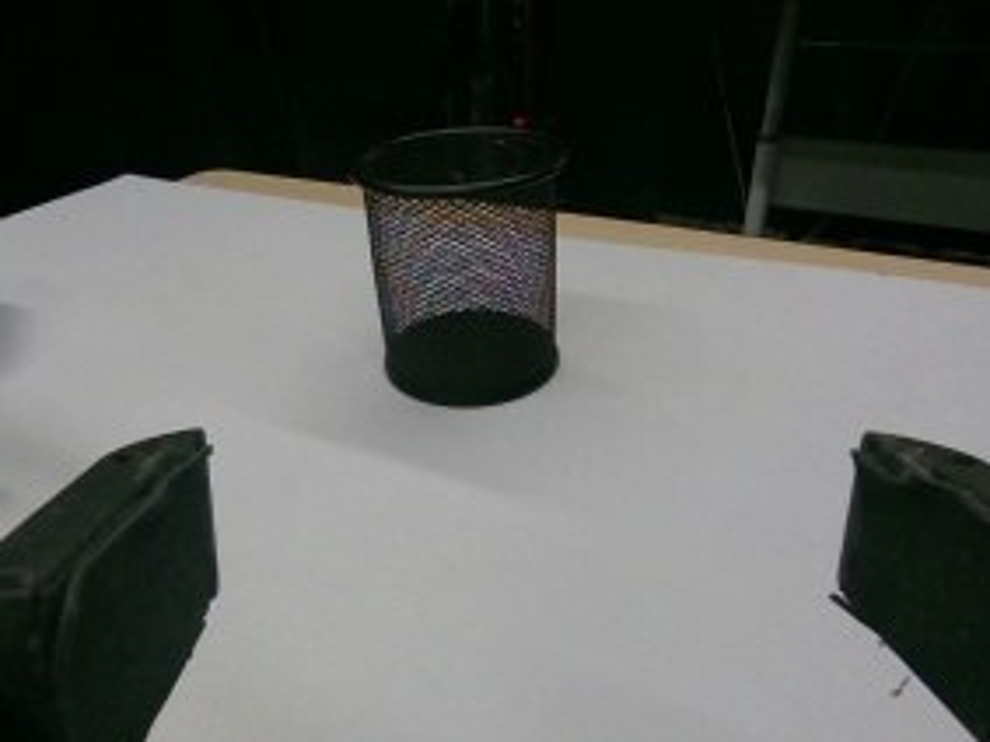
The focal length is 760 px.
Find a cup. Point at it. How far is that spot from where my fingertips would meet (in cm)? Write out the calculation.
Where the fingertips would meet: at (520, 463), depth ≈ 11.2 cm
Cup: at (442, 201), depth ≈ 28.4 cm
Forward = object depth − fingertip depth = 28.4 − 11.2 = 17.2 cm
Right of the fingertips ≈ -1.5 cm
Down from the fingertips ≈ -8.8 cm
Distance = √(forward² + right² + down²) = √(17.2² + (-1.5)² + (-8.8)²) = 19.4 cm
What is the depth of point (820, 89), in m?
1.661
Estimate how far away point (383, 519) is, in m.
0.279
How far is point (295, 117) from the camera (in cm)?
166.2
